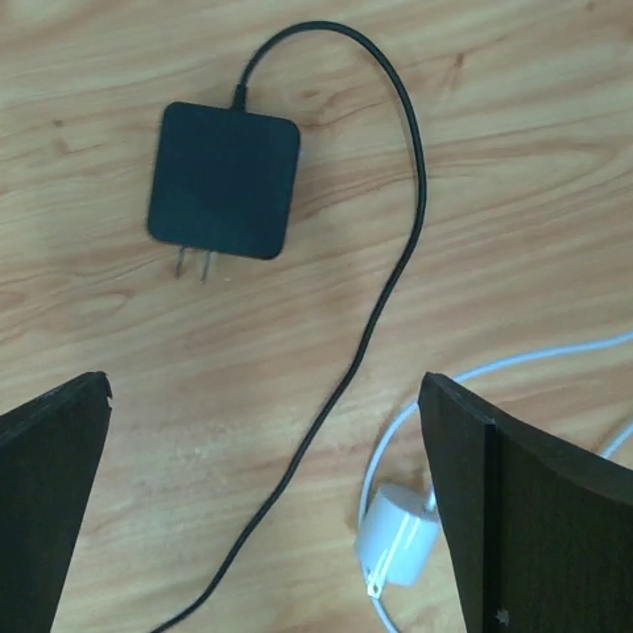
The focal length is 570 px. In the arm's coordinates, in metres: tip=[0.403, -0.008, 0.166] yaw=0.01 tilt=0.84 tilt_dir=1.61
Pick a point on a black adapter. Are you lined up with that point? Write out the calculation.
Black adapter: pixel (226, 164)
Spot straight below the gripper: (282, 344)
Offset right in the picture ≈ -0.024 m
Offset up in the picture ≈ 0.082 m
Picture right, in the arm's axes = (cos(yaw), sin(yaw)) = (cos(0.01), sin(0.01)) = (1.000, 0.010)
Picture up, in the arm's axes = (-sin(yaw), cos(yaw)) = (-0.010, 1.000)
Move = offset right × picture right + offset up × picture up = -0.024 × (1.000, 0.010) + 0.082 × (-0.010, 1.000) = (-0.025, 0.082) m
Target = tip + move = (0.403, -0.008) + (-0.025, 0.082) = (0.378, 0.074) m
Distance to move = √((-0.025)² + 0.082²) = 0.086 m
Lined up (within 0.02 m)? 0.086 ≥ 0.02, so no
